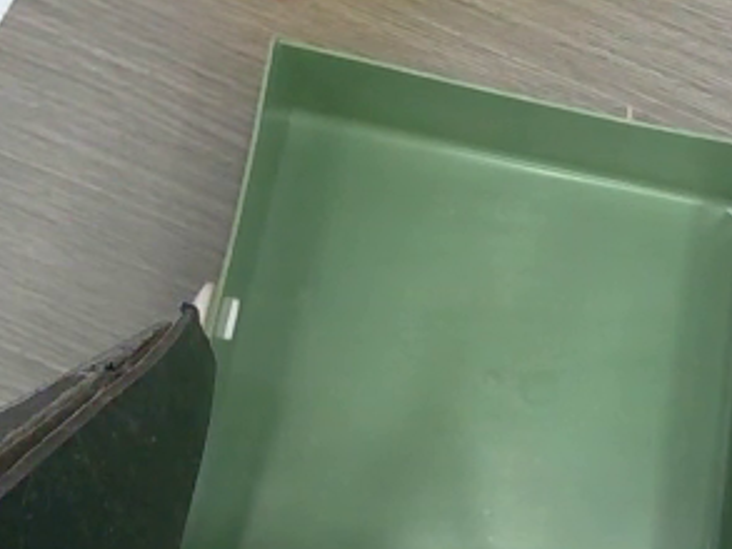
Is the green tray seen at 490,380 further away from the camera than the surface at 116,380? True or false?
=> True
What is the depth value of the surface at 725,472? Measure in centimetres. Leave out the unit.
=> 35.5
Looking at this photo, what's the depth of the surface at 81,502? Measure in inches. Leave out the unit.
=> 4.3
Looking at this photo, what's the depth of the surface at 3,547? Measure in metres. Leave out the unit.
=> 0.092
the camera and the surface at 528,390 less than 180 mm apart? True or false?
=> False
